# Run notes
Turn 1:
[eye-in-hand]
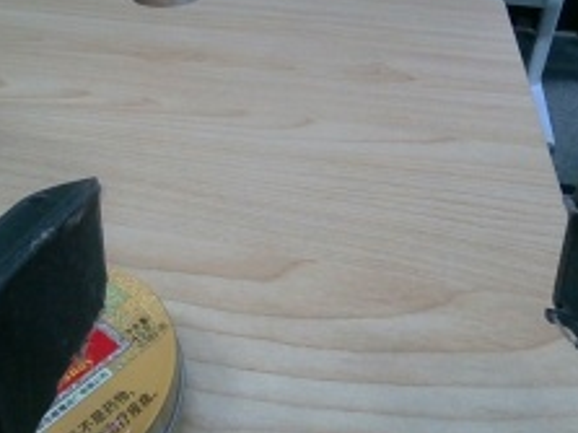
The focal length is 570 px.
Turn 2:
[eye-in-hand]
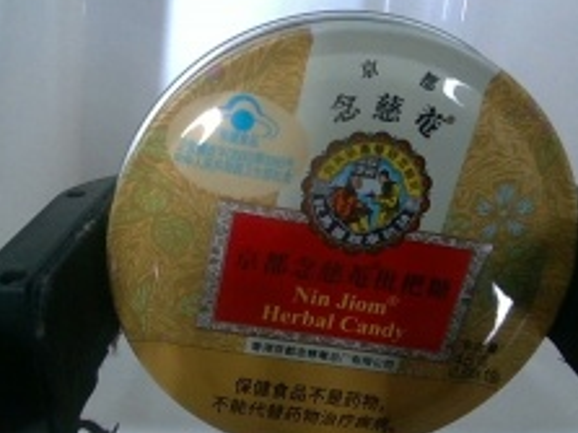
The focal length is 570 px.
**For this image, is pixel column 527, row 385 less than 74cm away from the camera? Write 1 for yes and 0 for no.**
1

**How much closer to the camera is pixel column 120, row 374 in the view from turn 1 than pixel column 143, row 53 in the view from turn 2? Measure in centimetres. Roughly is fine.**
9cm.

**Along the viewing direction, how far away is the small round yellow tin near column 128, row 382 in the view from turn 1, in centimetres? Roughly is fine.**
About 13cm.

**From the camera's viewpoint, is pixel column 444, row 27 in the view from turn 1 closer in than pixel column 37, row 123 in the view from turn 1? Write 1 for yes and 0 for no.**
0

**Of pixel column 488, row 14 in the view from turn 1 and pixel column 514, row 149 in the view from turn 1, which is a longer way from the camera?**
Pixel column 488, row 14 in the view from turn 1.

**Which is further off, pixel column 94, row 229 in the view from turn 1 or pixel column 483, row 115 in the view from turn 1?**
Pixel column 483, row 115 in the view from turn 1.

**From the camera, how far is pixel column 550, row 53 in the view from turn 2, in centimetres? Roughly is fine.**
About 24cm.

